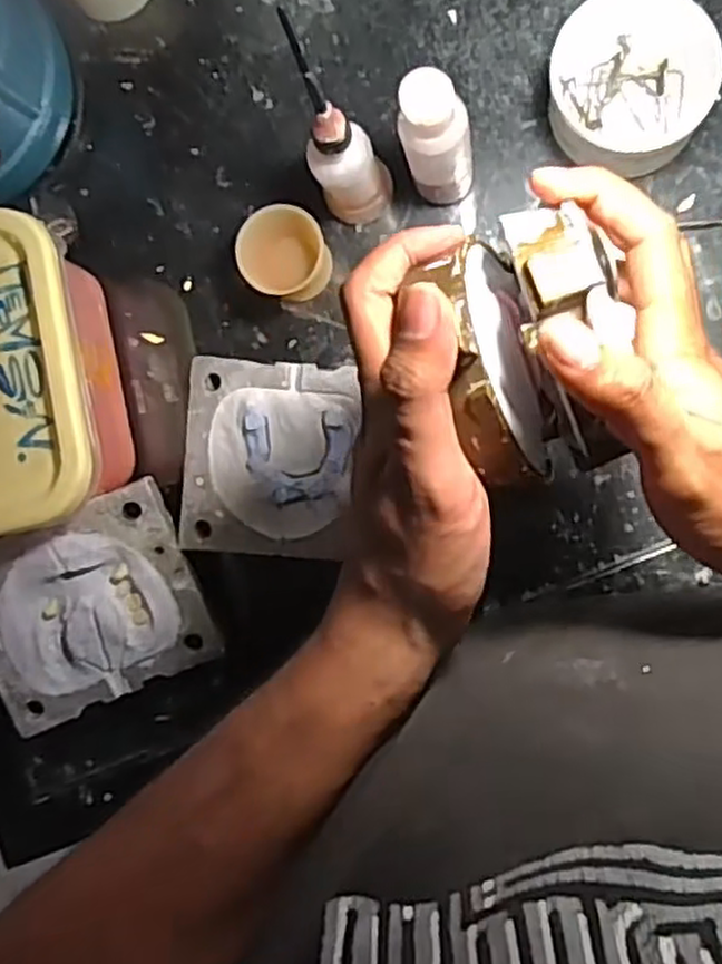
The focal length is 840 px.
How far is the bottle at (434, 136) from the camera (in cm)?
47.2
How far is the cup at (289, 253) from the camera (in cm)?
52.0
